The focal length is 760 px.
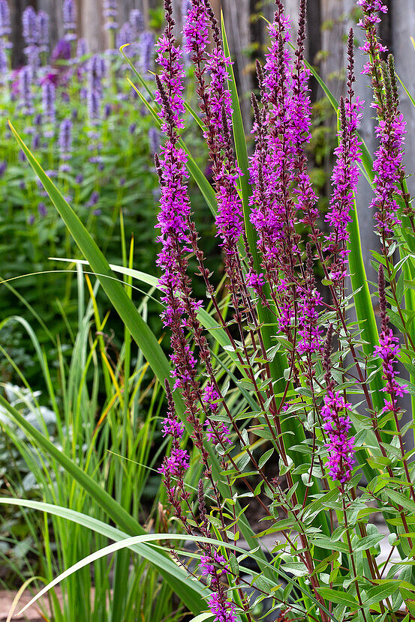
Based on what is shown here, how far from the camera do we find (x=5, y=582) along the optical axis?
9.95 feet

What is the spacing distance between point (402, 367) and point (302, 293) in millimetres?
1384

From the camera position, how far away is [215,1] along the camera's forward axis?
177 inches

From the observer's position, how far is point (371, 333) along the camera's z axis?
168 centimetres

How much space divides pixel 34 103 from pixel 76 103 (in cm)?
25

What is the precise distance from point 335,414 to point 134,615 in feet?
4.10

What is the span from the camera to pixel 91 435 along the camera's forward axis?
2285 mm

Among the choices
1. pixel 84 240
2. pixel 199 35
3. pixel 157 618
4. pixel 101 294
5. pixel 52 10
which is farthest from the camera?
pixel 52 10

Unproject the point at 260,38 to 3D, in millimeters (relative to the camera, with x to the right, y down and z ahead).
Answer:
(304, -1584, 4342)

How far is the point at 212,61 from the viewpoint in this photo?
1.14 meters

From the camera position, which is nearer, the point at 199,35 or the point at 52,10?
the point at 199,35

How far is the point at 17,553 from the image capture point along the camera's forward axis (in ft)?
8.86

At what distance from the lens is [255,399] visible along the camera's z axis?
1574 mm

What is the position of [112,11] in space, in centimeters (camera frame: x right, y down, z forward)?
(-59, -185, 464)

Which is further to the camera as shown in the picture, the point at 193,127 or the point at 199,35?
the point at 193,127

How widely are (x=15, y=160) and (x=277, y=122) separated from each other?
361 cm

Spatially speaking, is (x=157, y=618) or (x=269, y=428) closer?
(x=269, y=428)

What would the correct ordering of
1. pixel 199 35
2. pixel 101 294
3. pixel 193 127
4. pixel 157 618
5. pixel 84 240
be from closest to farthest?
pixel 199 35 → pixel 84 240 → pixel 157 618 → pixel 101 294 → pixel 193 127

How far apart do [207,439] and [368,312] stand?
22.3 inches

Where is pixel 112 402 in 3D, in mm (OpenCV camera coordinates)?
(-281, 270, 2270)

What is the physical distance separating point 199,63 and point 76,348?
1.28 m

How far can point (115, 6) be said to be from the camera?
16.2 feet

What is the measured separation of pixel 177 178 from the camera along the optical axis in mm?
1158
